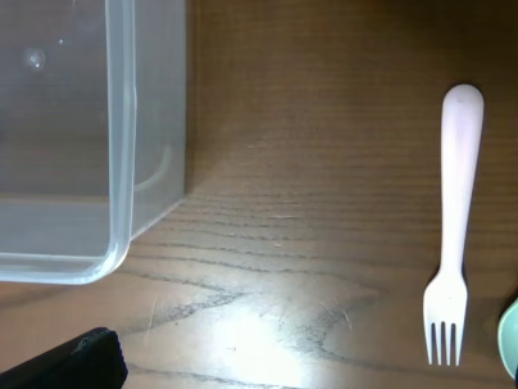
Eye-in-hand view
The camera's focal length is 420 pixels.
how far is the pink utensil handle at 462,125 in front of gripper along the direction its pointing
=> In the pointing direction, the distance still to close between the jaws and the pink utensil handle at 462,125 is 15.4cm.
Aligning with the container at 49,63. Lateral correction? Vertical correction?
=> The gripper is lined up with the container at 49,63 once it moves 15.1cm to the left and 5.2cm up.
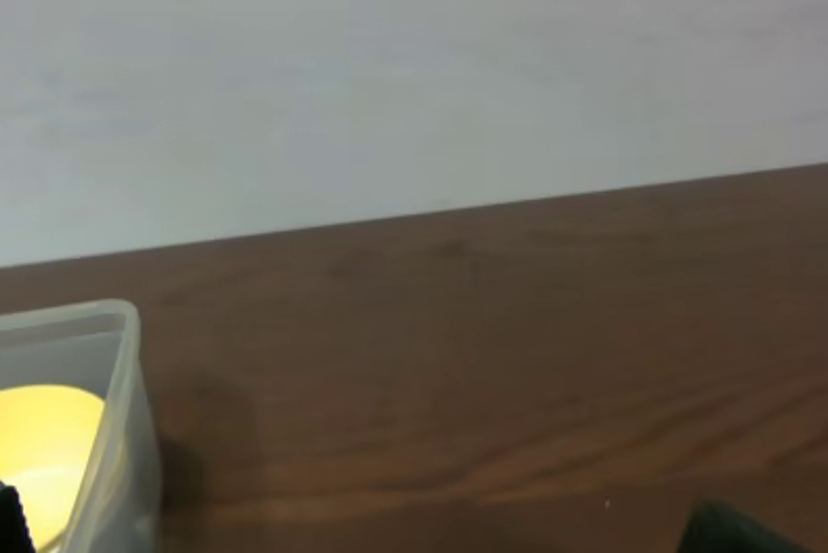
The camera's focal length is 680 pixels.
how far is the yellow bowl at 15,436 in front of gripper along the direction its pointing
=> In the pointing direction, the distance still to close between the jaws and the yellow bowl at 15,436 is 19.4cm.
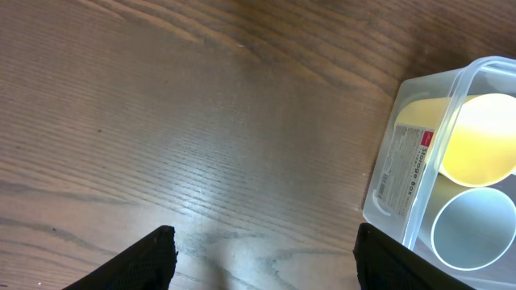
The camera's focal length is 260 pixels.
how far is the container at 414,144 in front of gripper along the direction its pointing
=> In the pointing direction, the distance still to close between the jaws and the container at 414,144 is 13.2cm.
